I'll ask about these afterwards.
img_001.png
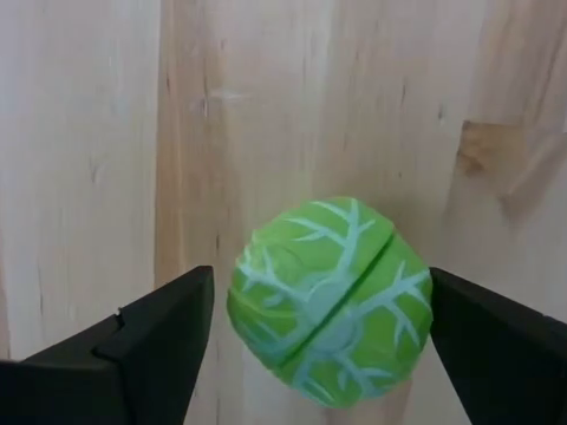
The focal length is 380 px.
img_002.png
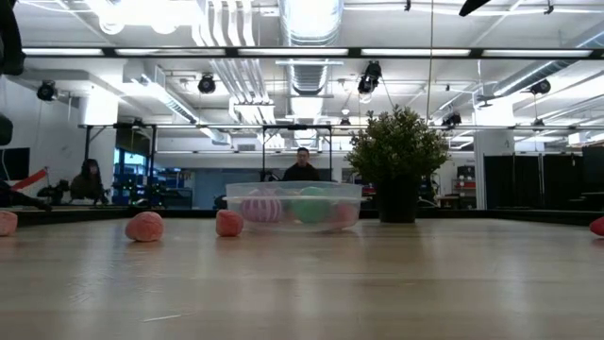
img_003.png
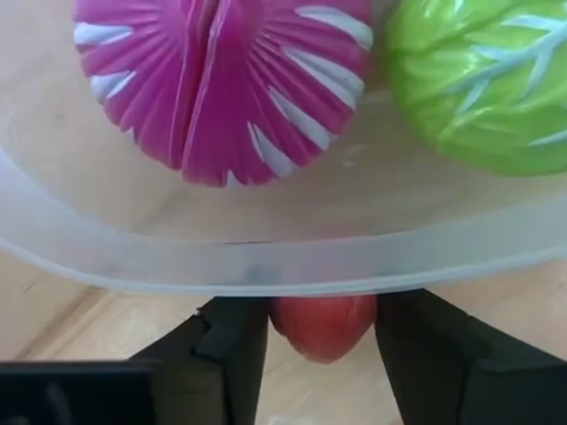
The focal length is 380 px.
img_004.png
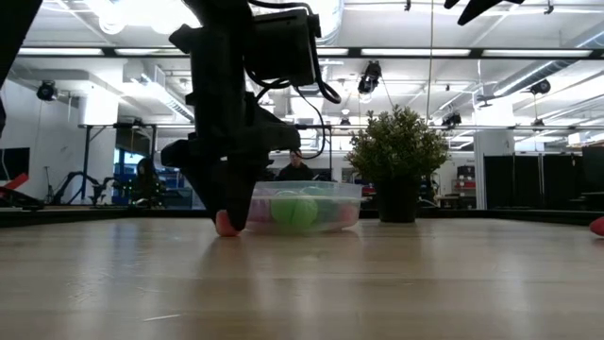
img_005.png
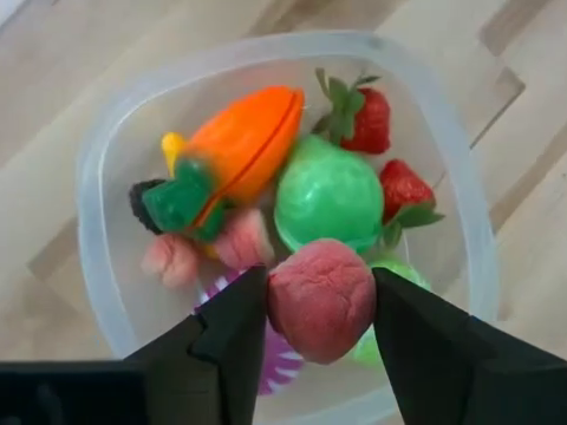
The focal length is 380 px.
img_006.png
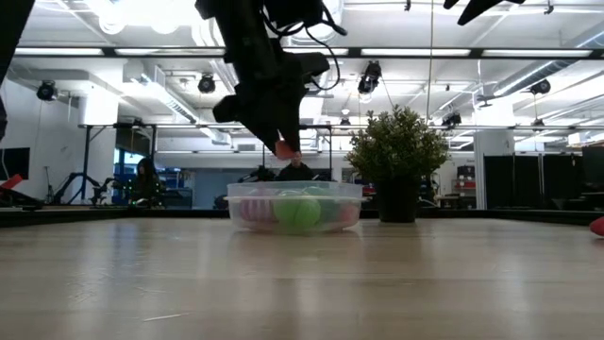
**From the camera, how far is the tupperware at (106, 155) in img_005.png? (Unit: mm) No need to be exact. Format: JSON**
{"answer_mm": 207}

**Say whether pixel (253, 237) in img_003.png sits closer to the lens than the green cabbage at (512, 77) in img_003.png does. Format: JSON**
{"answer": false}

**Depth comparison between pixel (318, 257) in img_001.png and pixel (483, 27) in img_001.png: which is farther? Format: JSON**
{"answer": "pixel (483, 27) in img_001.png"}

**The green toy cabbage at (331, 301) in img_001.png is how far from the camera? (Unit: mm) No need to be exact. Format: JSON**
{"answer_mm": 86}

